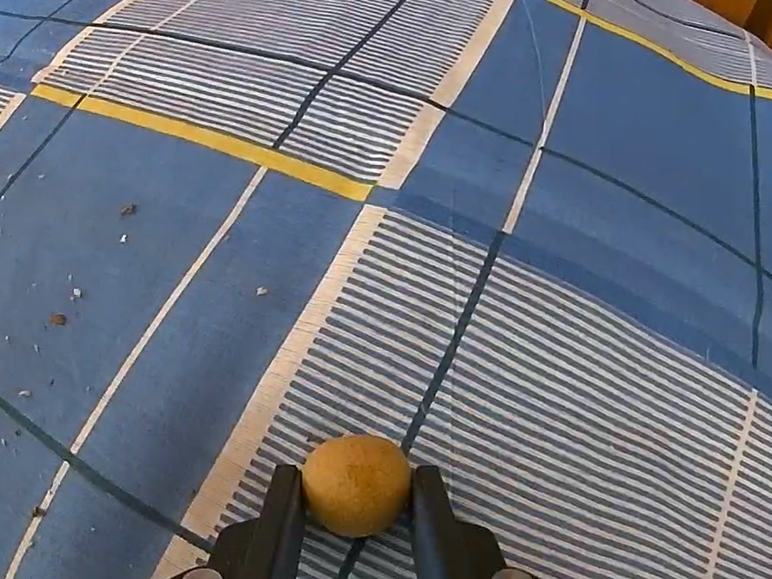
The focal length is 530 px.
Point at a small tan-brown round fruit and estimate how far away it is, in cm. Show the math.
Pixel: (354, 475)
Opposite edges: (348, 435), (368, 535)
Size in the image = √((368 − 348)² + (535 − 435)²) = 102 px
Real size ≈ 2.3 cm
Distance from the camera = focal length × real size / size in the image = 530 × 2.3 / 102 = 12.0 cm
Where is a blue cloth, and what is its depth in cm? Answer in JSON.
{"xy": [315, 173], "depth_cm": 16.2}
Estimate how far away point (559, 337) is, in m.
0.139
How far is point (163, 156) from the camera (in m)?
0.166
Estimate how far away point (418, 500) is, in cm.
10.7
